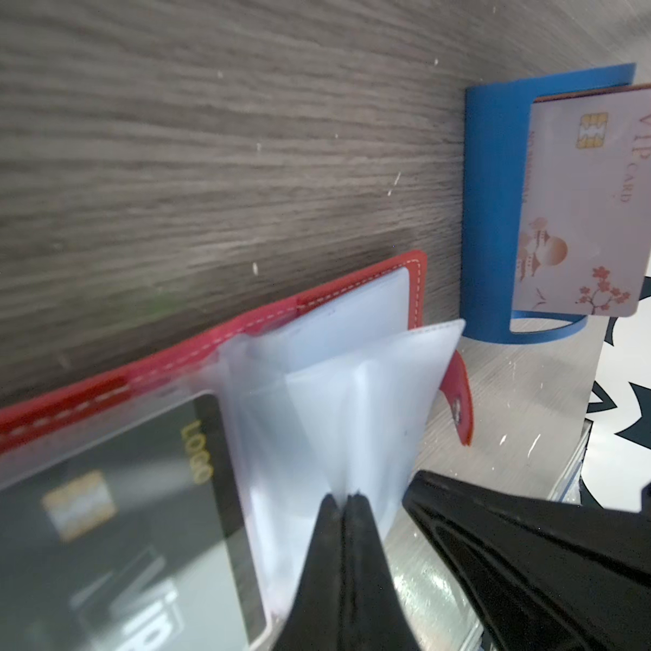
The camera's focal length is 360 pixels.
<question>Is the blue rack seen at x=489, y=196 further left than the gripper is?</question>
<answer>No.</answer>
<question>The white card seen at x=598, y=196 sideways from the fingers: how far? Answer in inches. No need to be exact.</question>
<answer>4 in to the right.</answer>
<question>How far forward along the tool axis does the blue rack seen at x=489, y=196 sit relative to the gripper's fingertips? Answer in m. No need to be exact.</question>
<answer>0.09 m.</answer>
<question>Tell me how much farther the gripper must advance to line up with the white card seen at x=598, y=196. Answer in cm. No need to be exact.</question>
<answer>9 cm.</answer>
